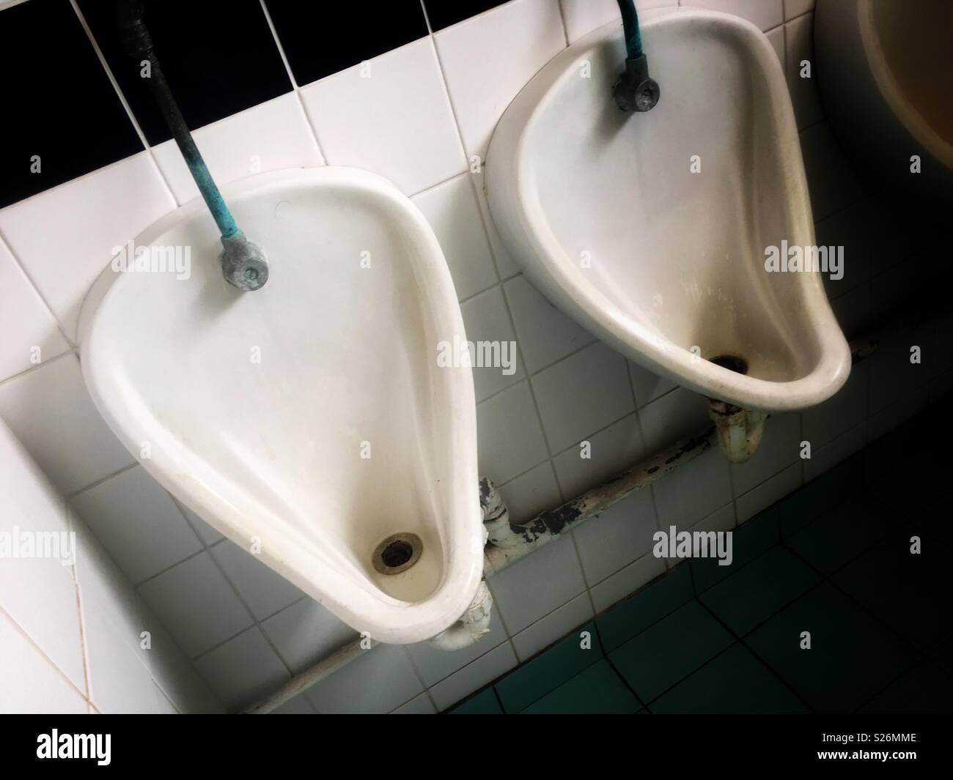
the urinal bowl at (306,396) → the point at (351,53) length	11.7 inches
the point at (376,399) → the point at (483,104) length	11.2 inches
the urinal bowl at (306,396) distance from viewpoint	32.2 inches
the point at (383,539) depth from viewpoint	32.9 inches
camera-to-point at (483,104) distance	32.6 inches
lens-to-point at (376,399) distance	32.8 inches
